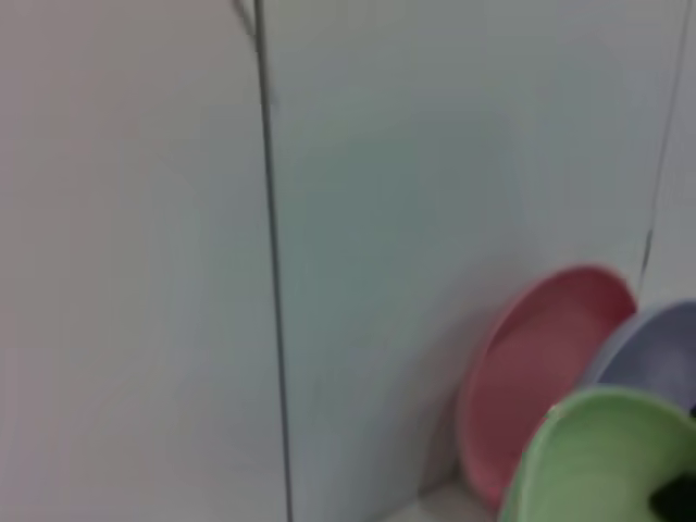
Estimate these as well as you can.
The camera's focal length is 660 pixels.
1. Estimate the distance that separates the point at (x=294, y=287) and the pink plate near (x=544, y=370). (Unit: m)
0.232
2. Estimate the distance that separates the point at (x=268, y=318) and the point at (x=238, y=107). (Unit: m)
0.128
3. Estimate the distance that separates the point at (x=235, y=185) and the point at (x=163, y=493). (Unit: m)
0.189
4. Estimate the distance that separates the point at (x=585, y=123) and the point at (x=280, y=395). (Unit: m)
0.325
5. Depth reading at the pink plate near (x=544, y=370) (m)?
0.523
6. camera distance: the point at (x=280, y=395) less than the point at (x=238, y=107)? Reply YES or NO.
NO.
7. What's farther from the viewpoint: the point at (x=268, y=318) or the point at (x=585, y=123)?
point at (x=585, y=123)
